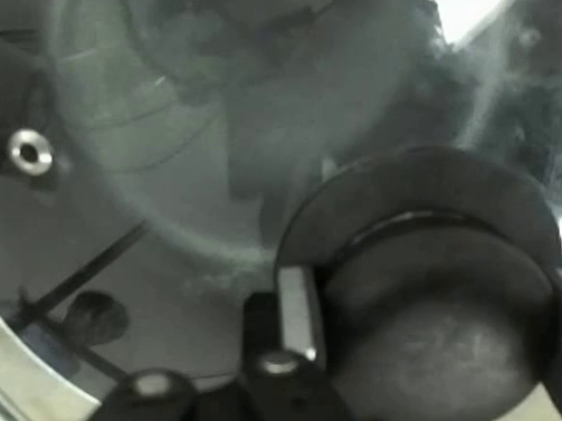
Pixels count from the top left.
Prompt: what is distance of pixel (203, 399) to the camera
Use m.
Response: Close to 0.12 m.

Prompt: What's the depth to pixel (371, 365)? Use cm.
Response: Estimated at 16 cm.

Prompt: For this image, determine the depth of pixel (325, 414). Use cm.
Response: That's 11 cm.

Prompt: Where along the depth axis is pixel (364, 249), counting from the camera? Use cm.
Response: 16 cm or so.

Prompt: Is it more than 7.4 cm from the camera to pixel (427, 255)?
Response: yes

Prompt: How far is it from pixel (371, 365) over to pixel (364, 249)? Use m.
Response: It comes to 0.02 m.

